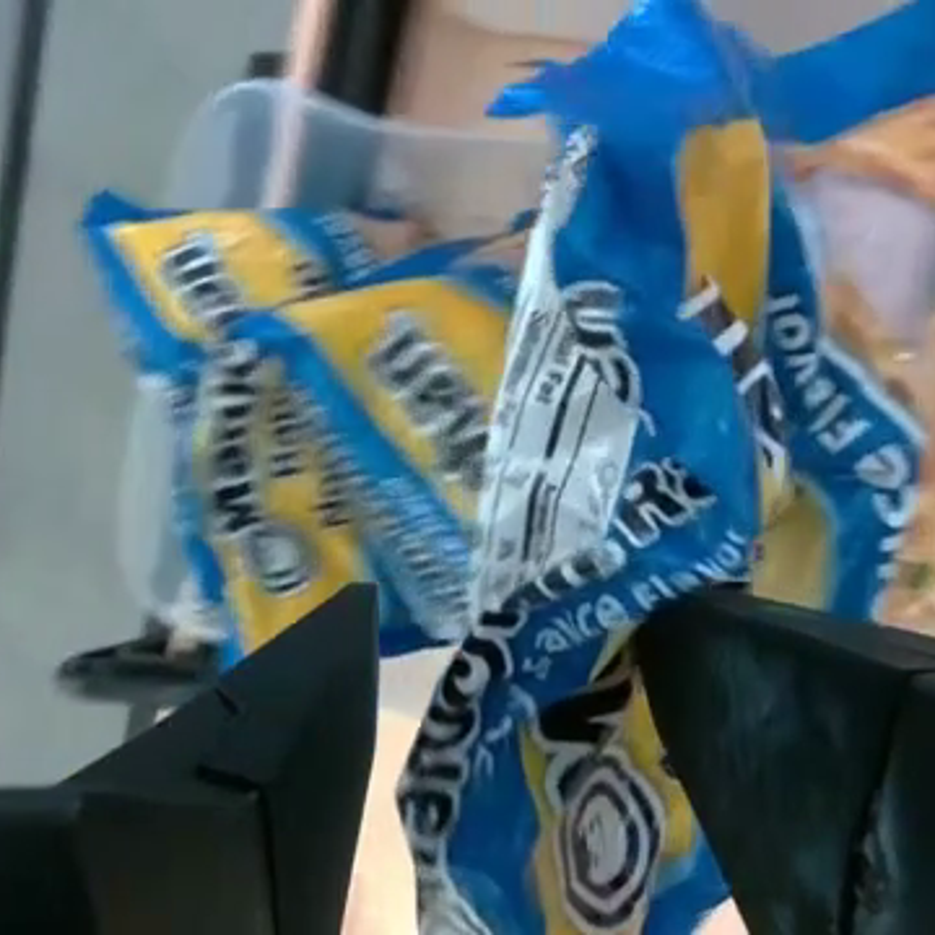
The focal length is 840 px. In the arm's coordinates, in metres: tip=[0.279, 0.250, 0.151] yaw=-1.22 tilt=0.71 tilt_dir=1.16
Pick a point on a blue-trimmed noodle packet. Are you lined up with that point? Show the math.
Blue-trimmed noodle packet: at (632, 390)
Spot straight below the gripper: (506, 622)
Gap right in the picture ≈ 0.020 m
Gap up in the picture ≈ 0.027 m
Picture right, in the arm's axes = (cos(yaw), sin(yaw)) = (cos(-1.22), sin(-1.22)) = (0.344, -0.939)
Picture up, in the arm's axes = (-sin(yaw), cos(yaw)) = (0.939, 0.344)
Move = gap right * picture right + gap up * picture up = 0.020 * (0.344, -0.939) + 0.027 * (0.939, 0.344) = (0.032, -0.009) m
New position = tip + move = (0.279, 0.250) + (0.032, -0.009) = (0.311, 0.241) m
Length of the move = sqrt(0.032^2 + (-0.009)^2) = 0.033 m
Lined up (within 0.02 m)? 0.033 >= 0.02, so no
